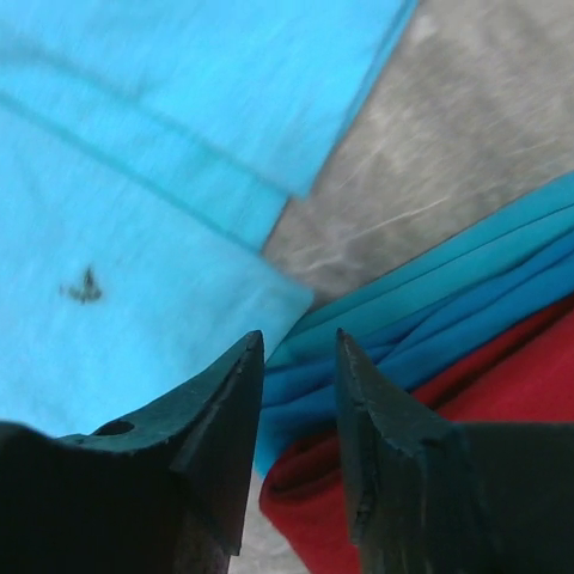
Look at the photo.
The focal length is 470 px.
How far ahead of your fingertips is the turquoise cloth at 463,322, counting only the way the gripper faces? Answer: Something like 1.5 cm.
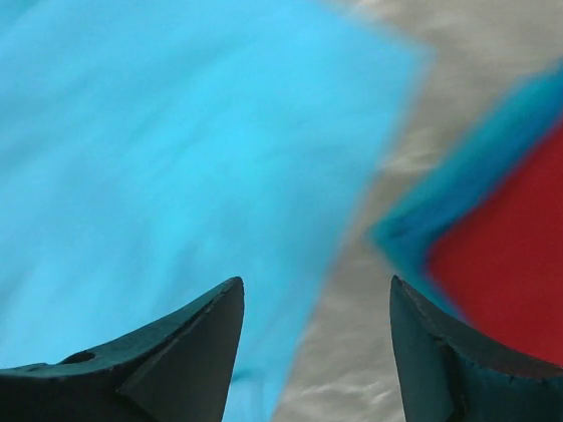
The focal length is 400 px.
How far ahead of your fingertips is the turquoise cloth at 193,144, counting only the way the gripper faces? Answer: Something like 10.5 cm.
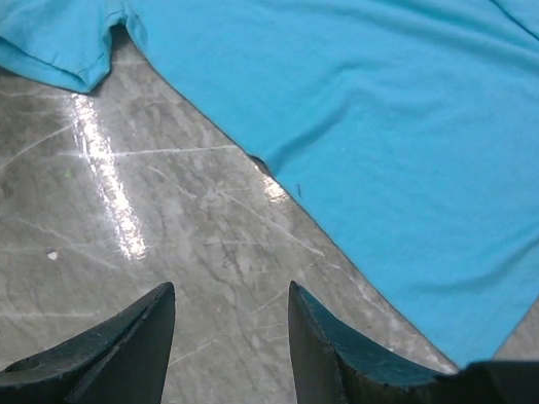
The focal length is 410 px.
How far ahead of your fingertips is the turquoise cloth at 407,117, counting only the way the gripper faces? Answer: Something like 19.1 cm.
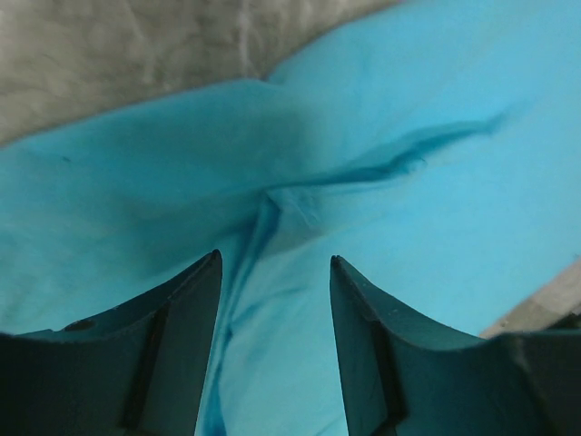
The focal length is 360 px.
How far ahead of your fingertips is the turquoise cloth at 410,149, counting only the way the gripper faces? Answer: Something like 6.7 cm.
